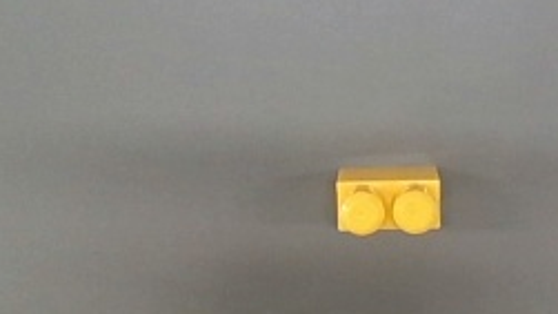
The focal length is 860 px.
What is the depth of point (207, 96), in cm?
54.2
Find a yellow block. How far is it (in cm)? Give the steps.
Position in the image: (379, 199)
Edges: (336, 202), (438, 198)
Span in the image = √((438 − 336)² + (202 − 198)²) = 102 px
Physical span ≈ 6.1 cm
Distance = focal length × physical span / span in the image = 860 × 6.1 / 102 = 51.4 cm
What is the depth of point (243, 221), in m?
0.557
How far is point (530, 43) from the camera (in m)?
0.534
